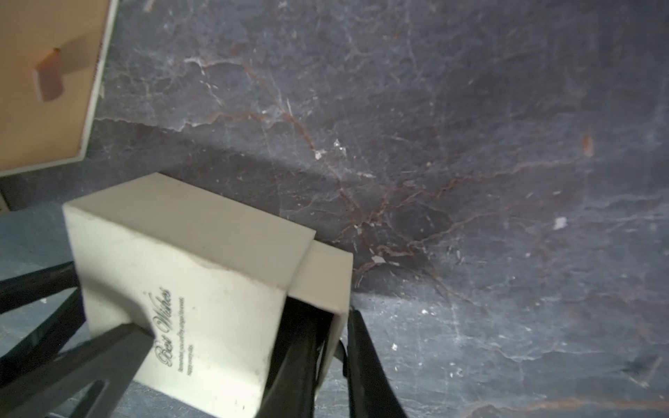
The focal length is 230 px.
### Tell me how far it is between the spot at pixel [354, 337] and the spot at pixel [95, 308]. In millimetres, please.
100 mm.

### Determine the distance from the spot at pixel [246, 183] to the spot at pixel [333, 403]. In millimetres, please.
131 mm.

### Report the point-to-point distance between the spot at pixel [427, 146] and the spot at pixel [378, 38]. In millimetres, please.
36 mm.

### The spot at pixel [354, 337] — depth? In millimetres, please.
81 mm.

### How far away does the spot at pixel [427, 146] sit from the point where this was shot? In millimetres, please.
82 mm.

